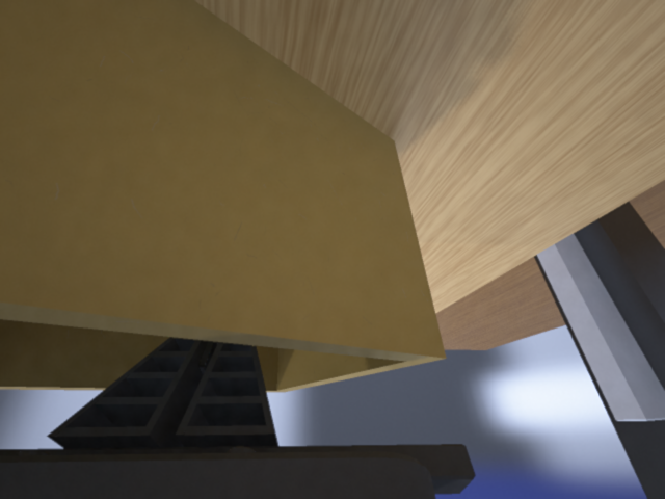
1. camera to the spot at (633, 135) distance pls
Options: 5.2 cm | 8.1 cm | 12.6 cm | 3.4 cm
12.6 cm
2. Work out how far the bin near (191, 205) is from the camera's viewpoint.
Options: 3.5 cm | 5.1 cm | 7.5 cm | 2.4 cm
5.1 cm
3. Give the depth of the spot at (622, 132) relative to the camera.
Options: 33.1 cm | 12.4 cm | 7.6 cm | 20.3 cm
12.4 cm
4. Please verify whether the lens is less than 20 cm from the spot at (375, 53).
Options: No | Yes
Yes
